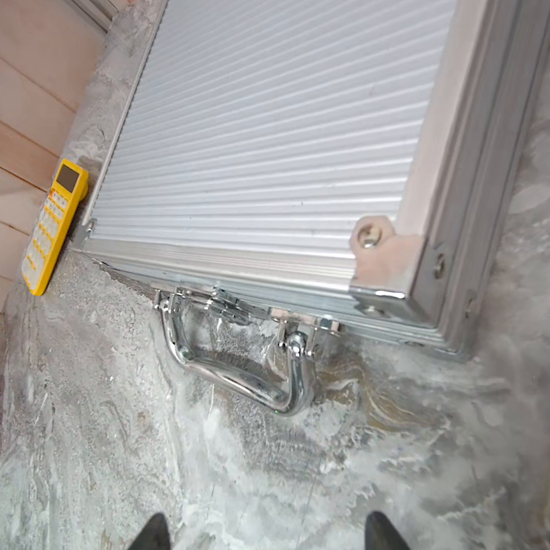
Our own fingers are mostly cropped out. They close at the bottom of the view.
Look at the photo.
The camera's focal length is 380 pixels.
For the fingers to point right at the yellow calculator located at <72, 180>, the wrist-cam view says move up.
Compared with the fingertips, the yellow calculator located at <72, 180> sits off to the side by nine inches left.
The gripper's remaining advance to be level with the yellow calculator located at <72, 180> is fourteen inches.
